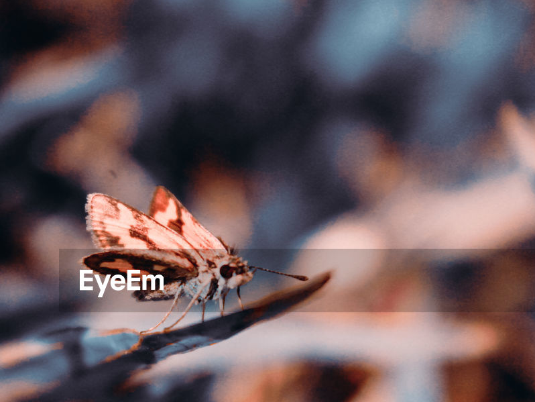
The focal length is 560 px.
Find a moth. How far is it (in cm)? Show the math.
Location: (165, 252)
Endpoints: (86, 216), (306, 279)
Span in pixels = sqrt((306 - 86)^2 + (279 - 216)^2) = 229 px
Actual span ≈ 1.9 cm
Depth = focal length * actual span / span in pixels = 560 * 1.9 / 229 = 4.6 cm
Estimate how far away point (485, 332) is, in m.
0.05
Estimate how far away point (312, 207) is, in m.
0.05
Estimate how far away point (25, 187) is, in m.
0.05
